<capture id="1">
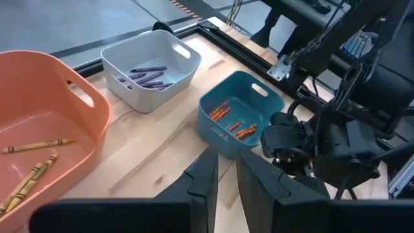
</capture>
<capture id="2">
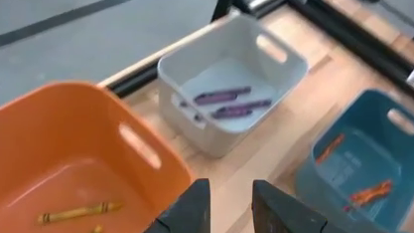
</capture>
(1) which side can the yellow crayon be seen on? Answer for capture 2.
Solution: left
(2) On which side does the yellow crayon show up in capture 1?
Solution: left
